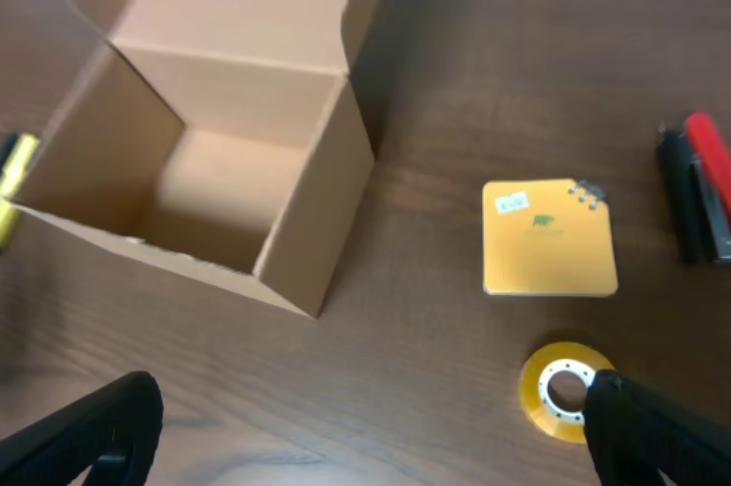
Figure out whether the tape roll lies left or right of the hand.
right

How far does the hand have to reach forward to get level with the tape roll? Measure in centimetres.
13.6cm

